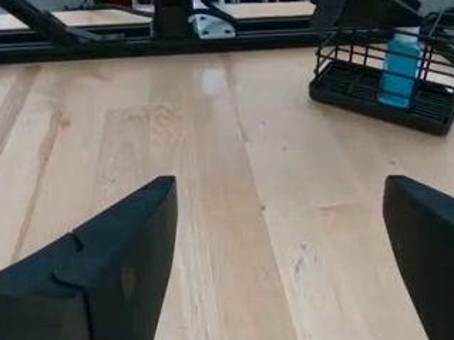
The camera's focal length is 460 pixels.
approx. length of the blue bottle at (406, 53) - 8.2cm
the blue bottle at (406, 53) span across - 3.5cm
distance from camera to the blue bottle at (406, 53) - 45.4cm
